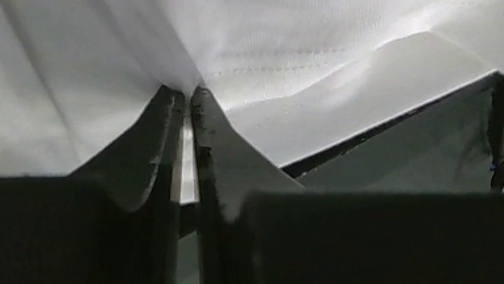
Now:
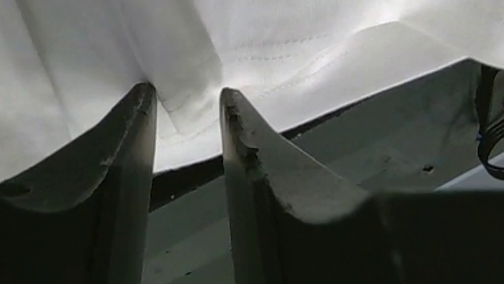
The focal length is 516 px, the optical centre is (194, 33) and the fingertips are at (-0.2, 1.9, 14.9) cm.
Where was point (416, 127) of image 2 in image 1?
[426, 160]
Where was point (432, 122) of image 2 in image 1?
[442, 155]
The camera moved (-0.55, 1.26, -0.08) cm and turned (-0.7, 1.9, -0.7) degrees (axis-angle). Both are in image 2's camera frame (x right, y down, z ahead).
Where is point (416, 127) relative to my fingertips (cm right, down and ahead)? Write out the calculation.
Match in image 1: (426, 160)
Lens distortion: small
With the camera's turn undone = (426, 160) rotated by (0.7, -1.9, 0.7) degrees = (404, 154)
Disparity in y = 154 - 127 = 27 px
Pixels from centre = 154 - 33 = 121 px
Depth = (focal length × move down - pixels from centre × move ahead) / disparity = (516 × 1.26 - 121 × (-0.08)) / 27 = (650.16 - (-9.68)) / 27 = 659.84 / 27 = 24.4 cm
Right of the camera = (x - centre x) × depth / focal length = (416 - 194) × 24.4 / 516 = 10.5 cm
Down from the camera = (y - centre y) × depth / focal length = (127 - 33) × 24.4 / 516 = 4.4 cm
Offset = (right, down, depth) - fingertips = (10.5, 4.4, 24.4) - (-0.2, 1.9, 14.9) = (10.7, 2.5, 9.5) cm
Would closing now pinch that exact spot? no
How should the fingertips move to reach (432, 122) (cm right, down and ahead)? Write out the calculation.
Match in image 1: (442, 155)
Lens distortion: small
With the camera's turn undone = (442, 155) rotated by (0.7, -1.9, 0.7) degrees = (419, 149)
Disparity in y = 149 - 122 = 27 px
Pixels from centre = 149 - 33 = 116 px
Depth = (focal length × move down - pixels from centre × move ahead) / disparity = (516 × 1.26 - 116 × (-0.08)) / 27 = (650.16 - (-9.28)) / 27 = 659.44 / 27 = 24.4 cm
Right of the camera = (x - centre x) × depth / focal length = (432 - 194) × 24.4 / 516 = 11.3 cm
Down from the camera = (y - centre y) × depth / focal length = (122 - 33) × 24.4 / 516 = 4.2 cm
Offset = (right, down, depth) - fingertips = (11.3, 4.2, 24.4) - (-0.2, 1.9, 14.9) = (11.5, 2.3, 9.5) cm
Would closing now pinch that exact spot? no
